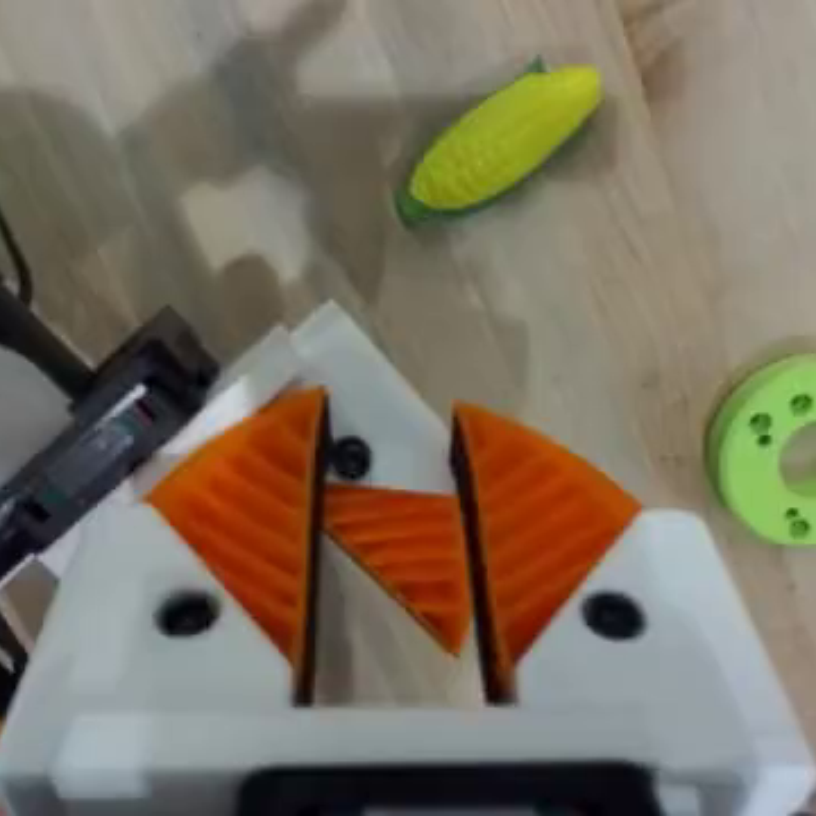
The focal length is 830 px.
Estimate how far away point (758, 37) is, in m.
0.334
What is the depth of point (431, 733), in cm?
9.8
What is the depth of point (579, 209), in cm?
35.2
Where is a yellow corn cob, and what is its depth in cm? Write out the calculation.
Position in the image: (504, 137)
Opposite edges: (402, 219), (595, 69)
Size in the image = √((595 − 402)² + (219 − 69)²) = 244 px
Actual size ≈ 9.3 cm
Distance from the camera = focal length × actual size ÷ size in the image = 830 × 9.3 ÷ 244 = 31.6 cm
